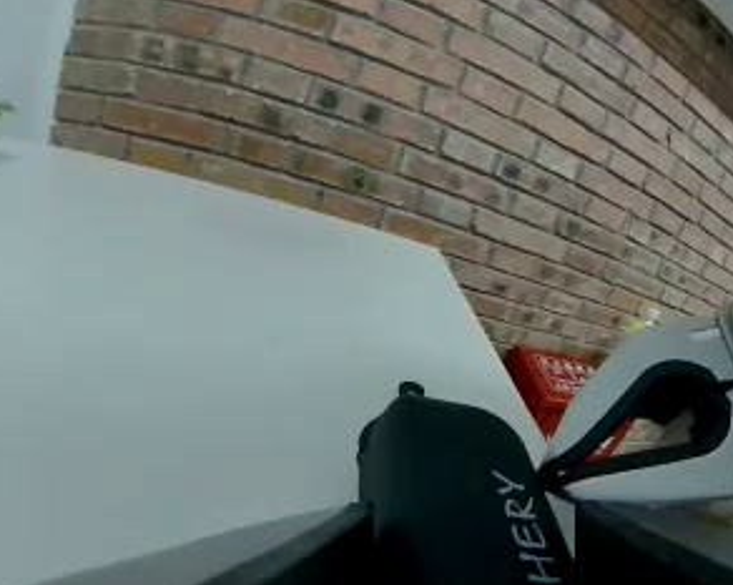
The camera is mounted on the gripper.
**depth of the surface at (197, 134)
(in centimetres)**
around 65.4 cm

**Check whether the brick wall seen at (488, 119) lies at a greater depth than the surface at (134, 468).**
yes

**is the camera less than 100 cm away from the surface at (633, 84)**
yes

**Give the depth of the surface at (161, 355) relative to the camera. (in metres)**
around 0.206 m

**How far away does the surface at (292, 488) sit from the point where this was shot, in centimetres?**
around 15.5 cm

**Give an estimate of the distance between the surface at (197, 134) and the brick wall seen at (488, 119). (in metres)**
around 0.522 m

